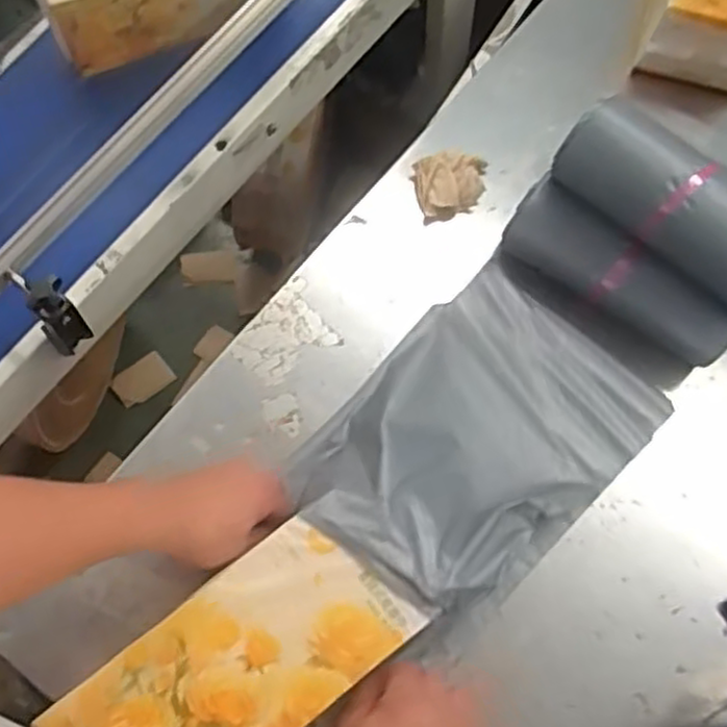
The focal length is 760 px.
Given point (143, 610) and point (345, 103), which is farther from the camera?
point (345, 103)

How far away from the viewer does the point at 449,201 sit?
861 mm

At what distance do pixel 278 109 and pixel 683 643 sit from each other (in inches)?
32.46

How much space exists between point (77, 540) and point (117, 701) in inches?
5.78

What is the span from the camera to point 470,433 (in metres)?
0.712

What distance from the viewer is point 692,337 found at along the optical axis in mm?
783

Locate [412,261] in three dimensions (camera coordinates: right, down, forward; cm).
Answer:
(4.9, -10.6, 84.3)

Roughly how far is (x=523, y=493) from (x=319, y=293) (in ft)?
0.955

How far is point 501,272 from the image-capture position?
2.678 ft

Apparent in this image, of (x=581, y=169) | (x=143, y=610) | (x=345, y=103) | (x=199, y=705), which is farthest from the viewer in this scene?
(x=345, y=103)

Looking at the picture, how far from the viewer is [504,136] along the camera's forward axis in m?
0.925

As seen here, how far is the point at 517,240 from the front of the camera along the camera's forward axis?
813mm

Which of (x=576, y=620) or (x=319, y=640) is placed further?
(x=576, y=620)

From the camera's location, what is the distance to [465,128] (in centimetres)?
92.1

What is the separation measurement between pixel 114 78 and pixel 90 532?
2.550 feet

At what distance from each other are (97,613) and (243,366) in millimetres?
278

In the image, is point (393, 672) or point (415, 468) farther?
point (415, 468)

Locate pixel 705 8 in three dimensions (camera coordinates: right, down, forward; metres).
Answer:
(0.359, -0.375, 0.906)

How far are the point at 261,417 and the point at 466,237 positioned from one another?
0.303 m

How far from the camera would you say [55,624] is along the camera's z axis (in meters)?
0.636

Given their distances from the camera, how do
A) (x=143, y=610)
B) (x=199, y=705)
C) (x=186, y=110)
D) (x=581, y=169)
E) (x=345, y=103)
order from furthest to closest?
1. (x=345, y=103)
2. (x=186, y=110)
3. (x=581, y=169)
4. (x=143, y=610)
5. (x=199, y=705)

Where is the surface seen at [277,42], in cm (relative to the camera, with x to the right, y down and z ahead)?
(-12.0, -42.2, 104.2)

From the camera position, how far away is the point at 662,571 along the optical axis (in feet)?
2.378
